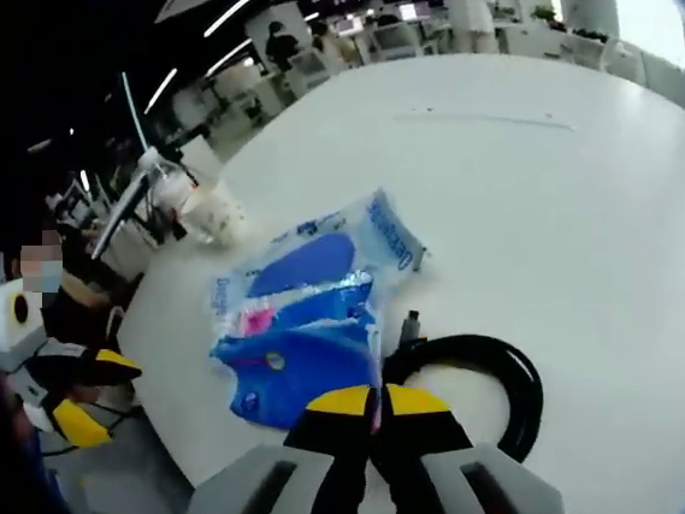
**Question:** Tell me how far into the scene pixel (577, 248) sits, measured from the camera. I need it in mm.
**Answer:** 139mm

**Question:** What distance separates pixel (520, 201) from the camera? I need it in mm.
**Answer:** 188mm

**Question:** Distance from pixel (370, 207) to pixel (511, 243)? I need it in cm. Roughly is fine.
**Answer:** 13cm

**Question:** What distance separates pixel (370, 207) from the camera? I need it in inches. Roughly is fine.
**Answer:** 9in

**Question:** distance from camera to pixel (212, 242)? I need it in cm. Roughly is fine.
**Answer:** 36cm

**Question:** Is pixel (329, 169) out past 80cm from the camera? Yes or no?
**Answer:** no

